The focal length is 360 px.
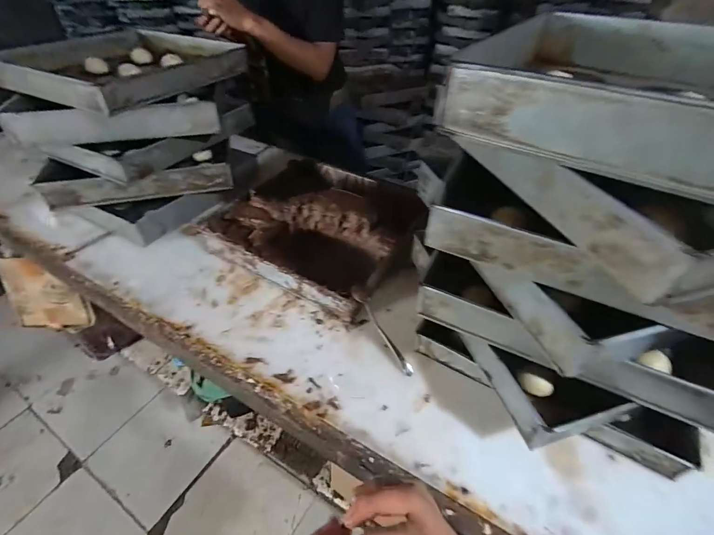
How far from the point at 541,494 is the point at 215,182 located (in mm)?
876

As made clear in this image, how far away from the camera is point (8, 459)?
1290 millimetres

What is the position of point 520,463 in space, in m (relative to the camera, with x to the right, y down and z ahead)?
(0.230, 0.277, 0.504)

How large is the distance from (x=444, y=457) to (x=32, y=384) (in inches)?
70.00

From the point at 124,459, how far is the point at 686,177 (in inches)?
67.15

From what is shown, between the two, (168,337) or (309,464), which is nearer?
(168,337)

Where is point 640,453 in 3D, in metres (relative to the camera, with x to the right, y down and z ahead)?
(0.399, 0.261, 0.501)

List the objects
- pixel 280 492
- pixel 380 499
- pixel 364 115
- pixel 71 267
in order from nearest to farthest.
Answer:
pixel 380 499 → pixel 71 267 → pixel 280 492 → pixel 364 115

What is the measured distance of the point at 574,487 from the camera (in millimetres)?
484

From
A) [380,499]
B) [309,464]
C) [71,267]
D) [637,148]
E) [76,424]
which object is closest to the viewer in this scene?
[380,499]

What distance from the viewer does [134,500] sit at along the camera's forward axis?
3.994 ft

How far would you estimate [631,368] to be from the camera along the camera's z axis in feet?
1.37

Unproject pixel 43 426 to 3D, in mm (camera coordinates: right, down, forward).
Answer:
(-1196, 606, 1361)

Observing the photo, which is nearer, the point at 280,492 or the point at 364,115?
the point at 280,492

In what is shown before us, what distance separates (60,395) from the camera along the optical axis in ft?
4.75

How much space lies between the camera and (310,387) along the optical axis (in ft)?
1.93

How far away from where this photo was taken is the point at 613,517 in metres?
0.46

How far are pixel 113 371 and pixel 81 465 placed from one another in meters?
0.37

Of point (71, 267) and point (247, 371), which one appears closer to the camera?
point (247, 371)

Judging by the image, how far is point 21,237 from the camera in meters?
0.84

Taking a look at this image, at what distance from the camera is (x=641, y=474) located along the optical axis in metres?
0.49

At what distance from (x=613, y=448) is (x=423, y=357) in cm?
29.7

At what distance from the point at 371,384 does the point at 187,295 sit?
410 millimetres
